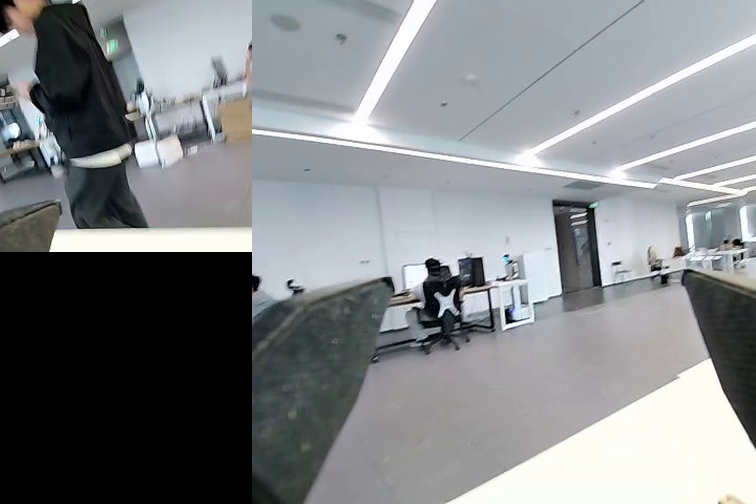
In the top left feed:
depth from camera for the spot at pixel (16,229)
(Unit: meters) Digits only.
0.08
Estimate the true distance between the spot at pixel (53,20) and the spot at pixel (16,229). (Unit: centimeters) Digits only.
111
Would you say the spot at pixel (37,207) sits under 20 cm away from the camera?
yes
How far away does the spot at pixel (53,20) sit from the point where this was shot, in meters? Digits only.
1.09
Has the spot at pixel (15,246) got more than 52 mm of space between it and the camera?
yes
